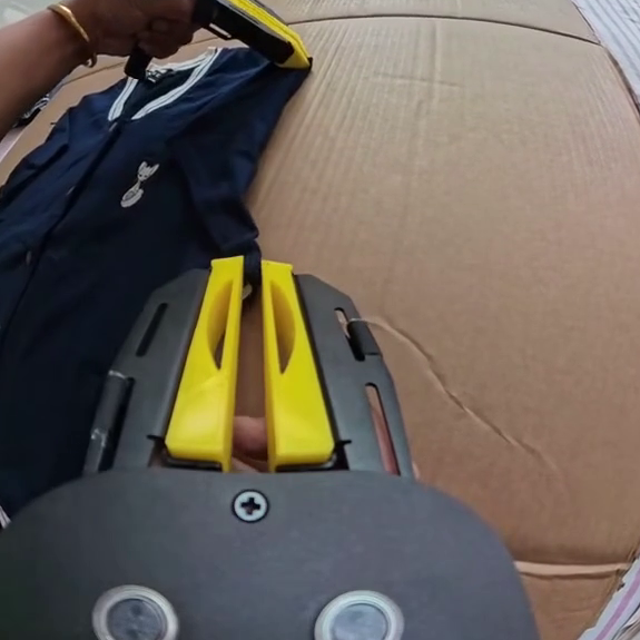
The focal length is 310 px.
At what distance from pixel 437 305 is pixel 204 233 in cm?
23.9

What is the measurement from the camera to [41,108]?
0.69 meters

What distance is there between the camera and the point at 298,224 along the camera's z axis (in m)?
0.30

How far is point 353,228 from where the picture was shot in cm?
28.2

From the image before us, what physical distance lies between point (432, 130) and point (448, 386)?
260mm

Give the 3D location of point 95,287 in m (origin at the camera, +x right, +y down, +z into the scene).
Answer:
(-0.283, -0.032, 0.322)

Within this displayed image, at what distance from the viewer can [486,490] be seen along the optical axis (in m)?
0.20

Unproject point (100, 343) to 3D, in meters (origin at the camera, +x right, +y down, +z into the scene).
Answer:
(-0.249, 0.037, 0.300)

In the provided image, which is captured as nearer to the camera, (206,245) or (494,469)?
(494,469)

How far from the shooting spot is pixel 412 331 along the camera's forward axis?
0.25 m

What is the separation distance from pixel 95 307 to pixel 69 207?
0.728ft

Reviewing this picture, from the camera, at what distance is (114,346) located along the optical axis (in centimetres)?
29.6

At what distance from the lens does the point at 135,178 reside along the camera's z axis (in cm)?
36.1

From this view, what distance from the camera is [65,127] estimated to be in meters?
0.49

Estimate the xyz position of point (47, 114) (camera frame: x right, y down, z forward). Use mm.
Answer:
(-944, -704, 635)

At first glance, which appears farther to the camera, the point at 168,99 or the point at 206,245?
the point at 168,99

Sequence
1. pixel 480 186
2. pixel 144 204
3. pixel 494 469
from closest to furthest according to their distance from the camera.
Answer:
pixel 494 469, pixel 480 186, pixel 144 204

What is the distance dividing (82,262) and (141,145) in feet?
0.70

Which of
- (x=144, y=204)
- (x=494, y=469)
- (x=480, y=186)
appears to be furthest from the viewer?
(x=144, y=204)

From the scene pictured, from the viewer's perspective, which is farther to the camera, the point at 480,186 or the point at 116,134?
the point at 116,134

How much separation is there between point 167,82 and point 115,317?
1.586 ft

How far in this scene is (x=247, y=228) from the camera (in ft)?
0.95

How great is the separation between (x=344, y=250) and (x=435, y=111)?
0.21 meters
